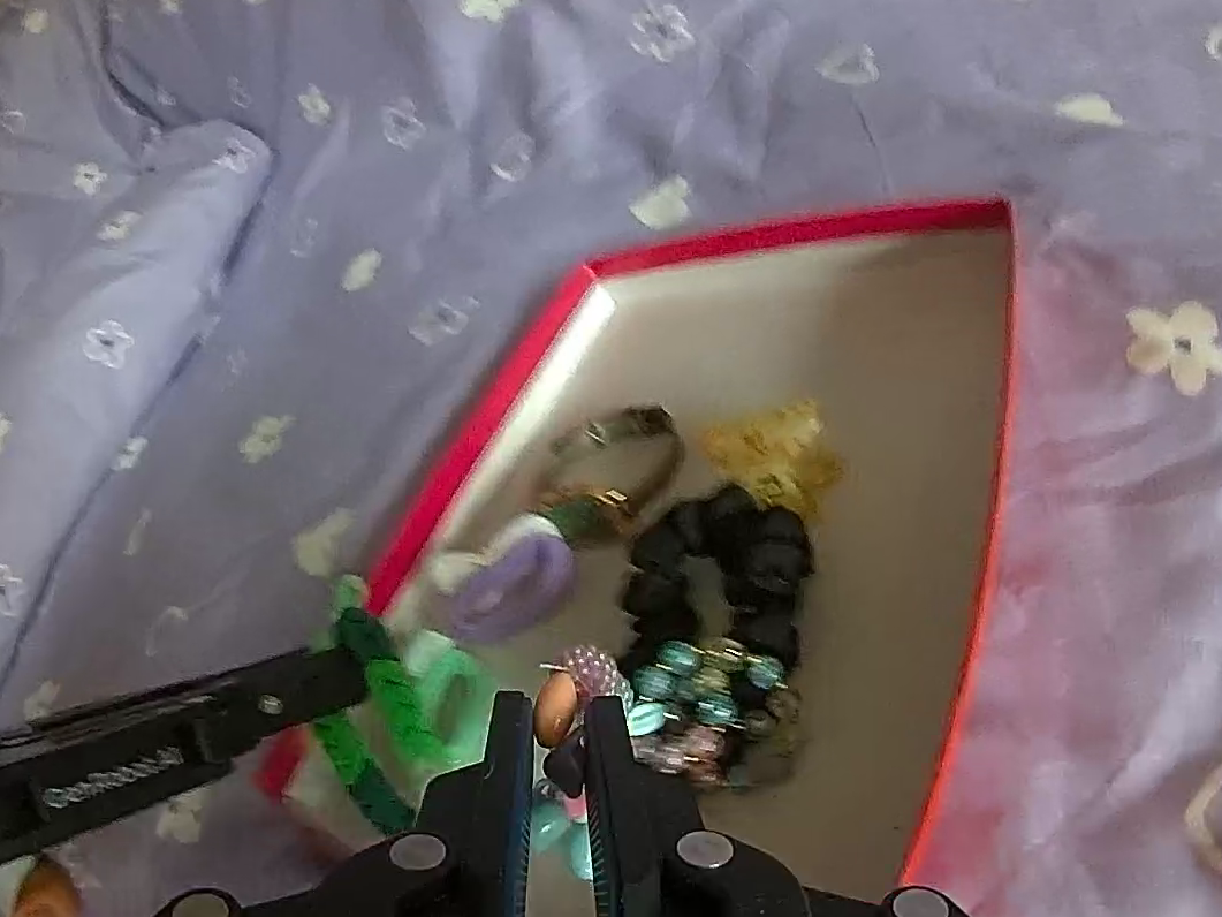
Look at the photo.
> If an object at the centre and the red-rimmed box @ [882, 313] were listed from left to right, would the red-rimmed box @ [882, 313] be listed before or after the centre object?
after
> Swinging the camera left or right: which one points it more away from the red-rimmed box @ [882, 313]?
left
